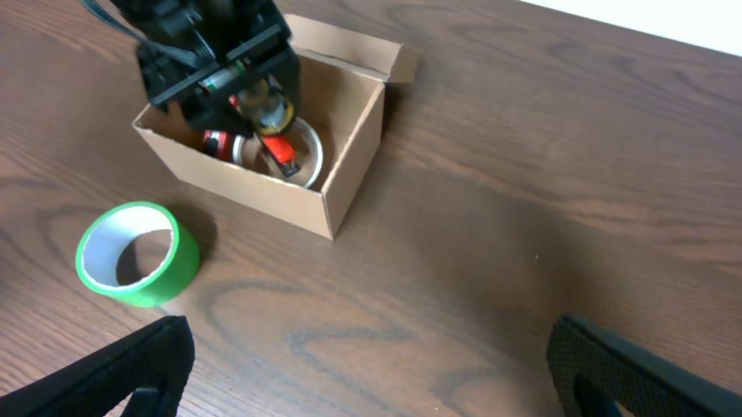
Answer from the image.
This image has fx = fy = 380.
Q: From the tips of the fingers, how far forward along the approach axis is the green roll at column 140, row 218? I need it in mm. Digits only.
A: 257
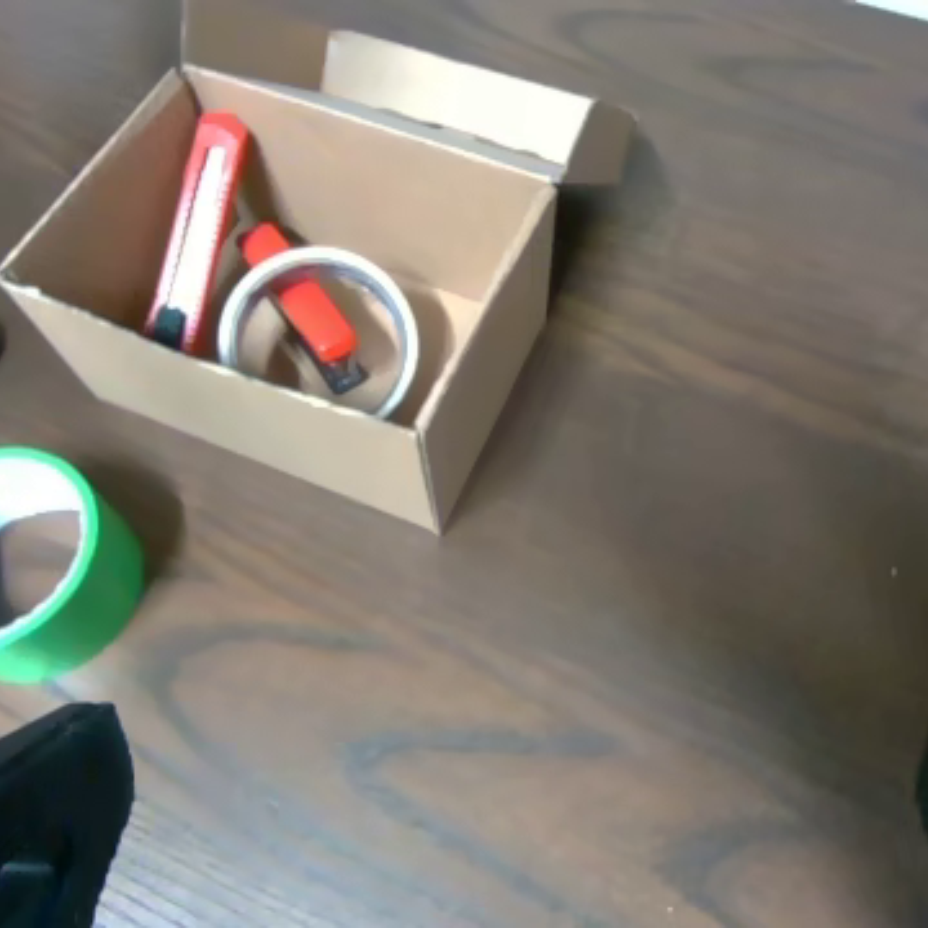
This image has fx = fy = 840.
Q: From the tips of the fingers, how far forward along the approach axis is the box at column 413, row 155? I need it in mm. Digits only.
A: 331
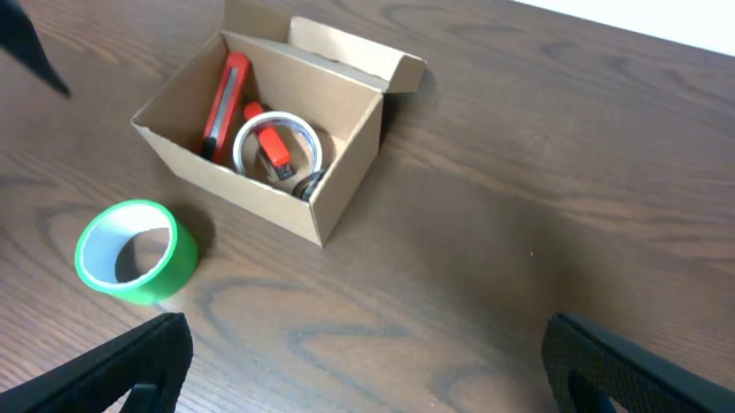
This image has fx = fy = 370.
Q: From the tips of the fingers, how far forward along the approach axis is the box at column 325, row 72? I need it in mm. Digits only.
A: 324
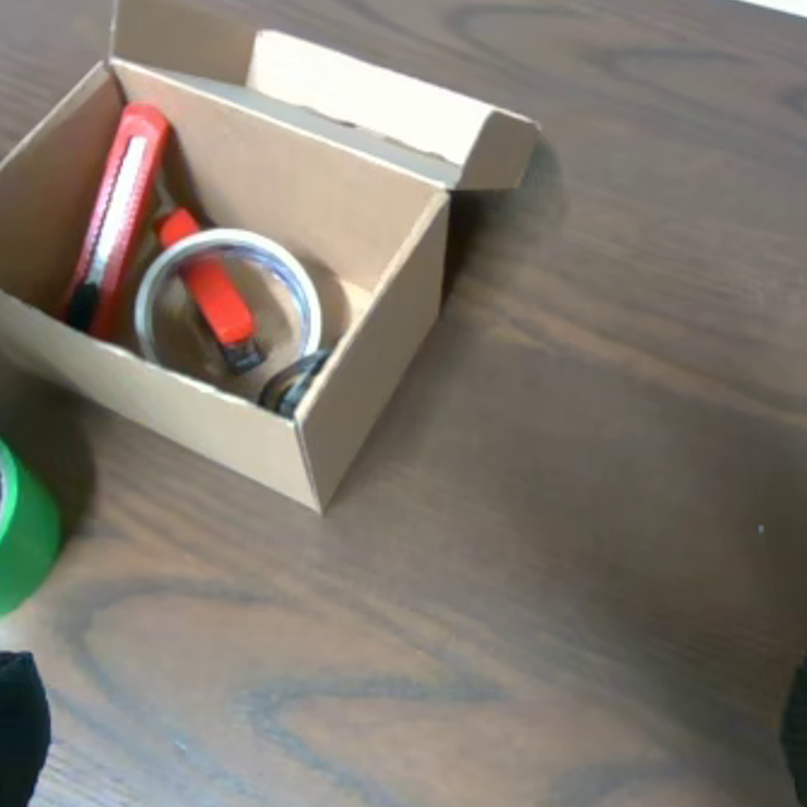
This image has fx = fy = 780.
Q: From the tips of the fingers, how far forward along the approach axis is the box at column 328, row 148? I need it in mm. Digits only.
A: 320
